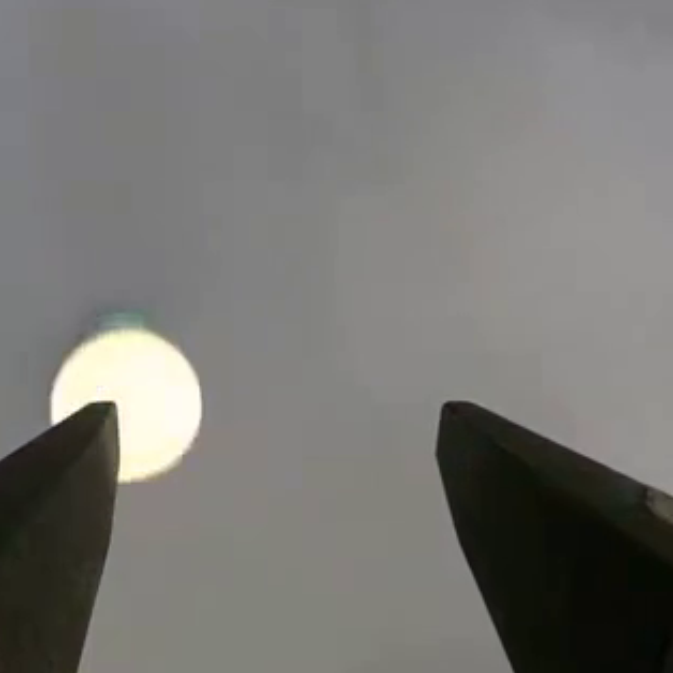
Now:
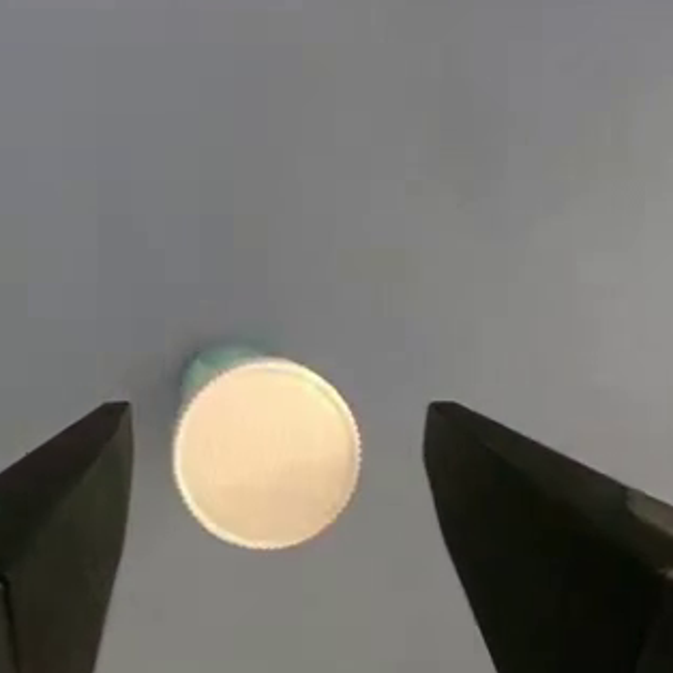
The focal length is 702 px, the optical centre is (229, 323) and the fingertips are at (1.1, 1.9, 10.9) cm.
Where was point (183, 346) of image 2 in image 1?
[81, 317]
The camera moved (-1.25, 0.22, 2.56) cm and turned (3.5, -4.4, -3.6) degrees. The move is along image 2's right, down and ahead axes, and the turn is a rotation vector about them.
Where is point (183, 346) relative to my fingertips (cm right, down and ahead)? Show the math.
Match in image 1: (81, 317)
Lens distortion: small
With the camera's turn undone = (81, 317) rotated by (-3.5, 4.4, 3.6) degrees = (136, 352)
Shift in x = 136 - 183 = -47 px
Pixels from centre = 136 - 229 = -93 px
Depth = (focal length * move right - pixels from centre * move ahead) / shift = (702 * (-1.25) - (-93) * 2.56) / (-47) = (-877.5 - (-238.08)) / (-47) = -639.42 / (-47) = 13.6 cm
Right of the camera = (x - centre x) * depth / focal length = (183 - 229) * 13.6 / 702 = -0.9 cm
Down from the camera = (y - centre y) * depth / focal length = (346 - 323) * 13.6 / 702 = 0.4 cm
Offset = (right, down, depth) - fingertips = (-0.9, 0.4, 13.6) - (1.1, 1.9, 10.9) = (-2.0, -1.5, 2.7) cm
Is that point where the fingertips would close? no
